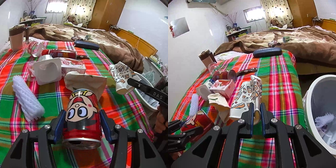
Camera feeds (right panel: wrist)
Prompt: The crushed patterned paper cup @ column 247, row 98 is how far from the white bin @ column 316, row 90 in centimeters?
Response: 19 cm

Prompt: Is the point at column 288, row 123 more than 6 cm from where the picture was taken? Answer yes or no.
Response: yes

Prompt: Distance of the crushed patterned paper cup @ column 247, row 98 from the lens in centimeters?
Response: 14 cm

Prompt: Let me know the depth of the point at column 297, row 38. Report lengths in centimeters.
Response: 73 cm

Prompt: Can you tell me whether the point at column 271, row 24 or the white bin @ column 316, row 90 is closer to the camera?
Response: the white bin @ column 316, row 90

